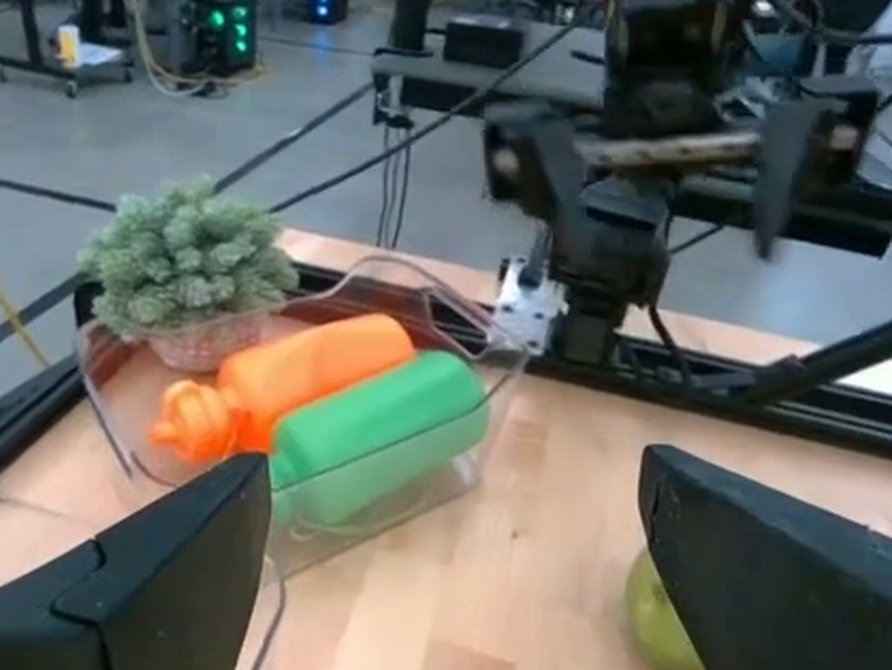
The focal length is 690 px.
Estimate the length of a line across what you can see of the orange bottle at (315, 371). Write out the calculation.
Physical size ~ 18.4 cm
Endpoints: (164, 445), (404, 329)
Size in the image = sqrt((404 - 164)**2 + (445 - 329)**2) = 267 px
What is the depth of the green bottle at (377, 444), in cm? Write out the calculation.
Physical size ~ 6.9 cm
Endpoints: (349, 389), (399, 488)
Size in the image = sqrt((399 - 349)**2 + (488 - 389)**2) = 111 px
Depth = focal length * physical size / size in the image = 690 * 6.9 / 111 = 42.9 cm
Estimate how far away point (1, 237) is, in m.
2.48
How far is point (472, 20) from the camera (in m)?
0.98
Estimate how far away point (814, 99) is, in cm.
30.7
